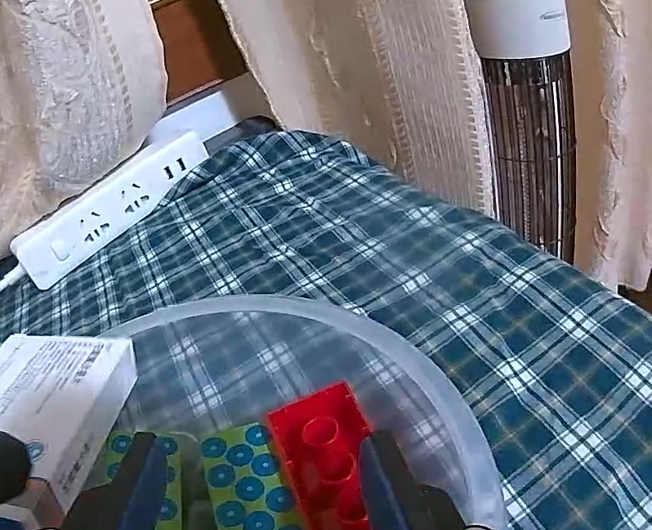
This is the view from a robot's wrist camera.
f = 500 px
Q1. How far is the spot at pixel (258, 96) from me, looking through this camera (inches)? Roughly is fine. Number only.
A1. 20

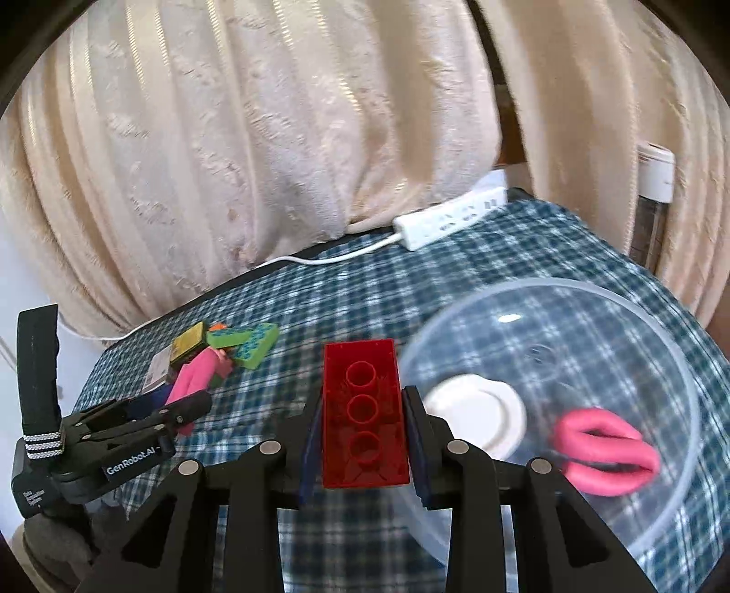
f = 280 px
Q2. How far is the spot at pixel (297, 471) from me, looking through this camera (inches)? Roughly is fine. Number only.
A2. 3

